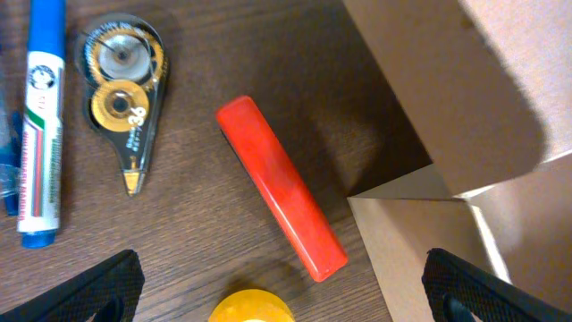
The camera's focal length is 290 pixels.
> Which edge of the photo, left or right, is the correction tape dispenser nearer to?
left
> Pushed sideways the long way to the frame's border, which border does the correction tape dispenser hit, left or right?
right
